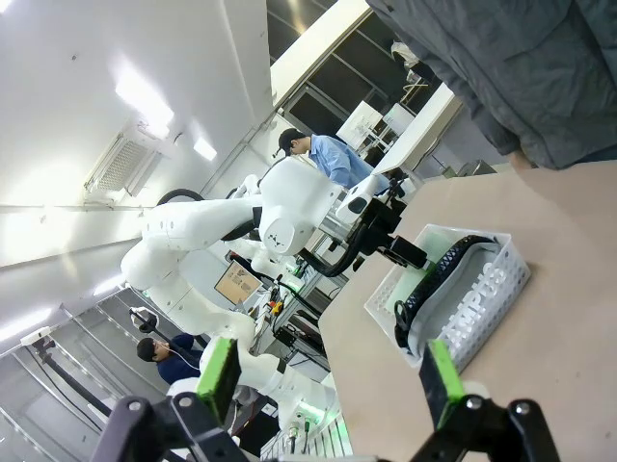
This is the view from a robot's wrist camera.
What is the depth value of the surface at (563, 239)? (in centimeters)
It's 39.2 cm away.
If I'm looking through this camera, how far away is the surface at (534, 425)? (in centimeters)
I'd say 7.7 cm.
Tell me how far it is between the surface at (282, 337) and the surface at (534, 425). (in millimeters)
Roughly 2473 mm.
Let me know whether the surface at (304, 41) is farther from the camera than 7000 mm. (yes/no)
No.
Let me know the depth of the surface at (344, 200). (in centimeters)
Its depth is about 56.9 cm.
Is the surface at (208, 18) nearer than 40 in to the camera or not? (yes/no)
No.
